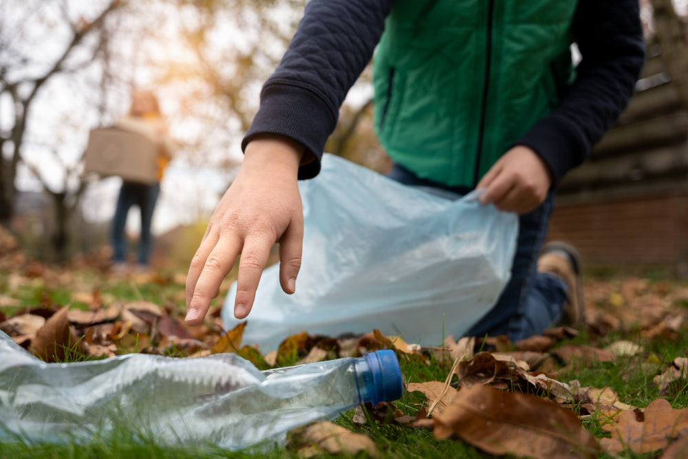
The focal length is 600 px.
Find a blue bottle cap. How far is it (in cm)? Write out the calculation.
Pixel: (385, 376)
Edge pixels: (381, 350), (389, 401)
Apparent size = √((389 − 381)² + (401 − 350)²) = 52 px
Real size ≈ 3.3 cm
Distance from the camera = focal length × real size / apparent size = 600 × 3.3 / 52 = 38.1 cm
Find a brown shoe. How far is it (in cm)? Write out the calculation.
Pixel: (567, 272)
Edge pixels: (553, 241), (581, 324)
Apparent size = √((581 − 553)² + (324 − 241)²) = 88 px
Real size ≈ 12.8 cm
Distance from the camera = focal length × real size / apparent size = 600 × 12.8 / 88 = 87.3 cm
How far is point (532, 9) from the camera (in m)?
0.615
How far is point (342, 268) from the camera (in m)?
0.619
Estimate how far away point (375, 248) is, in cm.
61.3
